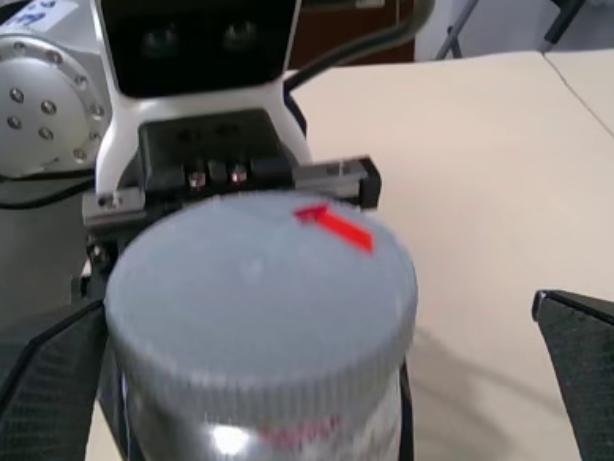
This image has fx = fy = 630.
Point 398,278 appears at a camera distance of 9.4 cm.
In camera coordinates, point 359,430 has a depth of 8.7 cm.
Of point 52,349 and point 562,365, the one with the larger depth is point 562,365.
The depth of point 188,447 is 8.4 cm.
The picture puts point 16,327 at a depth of 7.5 cm.
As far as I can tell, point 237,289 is 9.1 cm from the camera.
